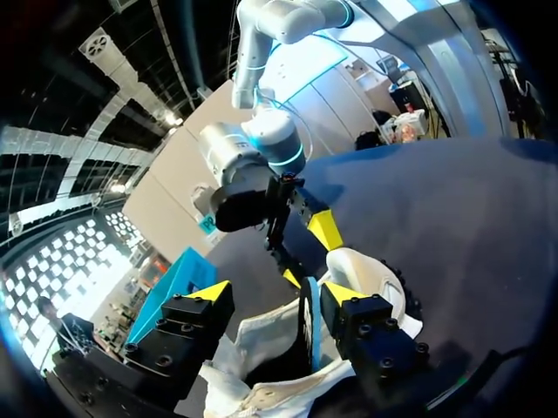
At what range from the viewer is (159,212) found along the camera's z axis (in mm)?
2178

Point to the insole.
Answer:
(307, 318)

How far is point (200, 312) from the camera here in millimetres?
70

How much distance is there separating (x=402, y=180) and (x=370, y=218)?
10.5 centimetres

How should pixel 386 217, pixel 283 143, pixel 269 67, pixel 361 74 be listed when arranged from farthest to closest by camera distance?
pixel 361 74 → pixel 269 67 → pixel 283 143 → pixel 386 217

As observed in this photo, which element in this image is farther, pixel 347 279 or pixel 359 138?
pixel 359 138

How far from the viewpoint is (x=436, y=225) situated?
178 mm

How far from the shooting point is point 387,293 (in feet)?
0.333

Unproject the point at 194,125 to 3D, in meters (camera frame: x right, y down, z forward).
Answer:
(-0.984, -1.039, 1.857)

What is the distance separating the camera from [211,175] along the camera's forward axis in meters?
2.147

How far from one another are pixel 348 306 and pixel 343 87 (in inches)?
112.41

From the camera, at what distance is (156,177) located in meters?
2.036

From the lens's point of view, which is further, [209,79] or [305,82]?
[209,79]

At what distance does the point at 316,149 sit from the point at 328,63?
1.104m

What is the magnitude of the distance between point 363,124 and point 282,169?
2568 millimetres

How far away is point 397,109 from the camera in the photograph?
2.068 m

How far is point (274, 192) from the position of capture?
0.230 meters

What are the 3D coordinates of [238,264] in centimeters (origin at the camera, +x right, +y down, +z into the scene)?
(-12.4, 16.2, 55.9)
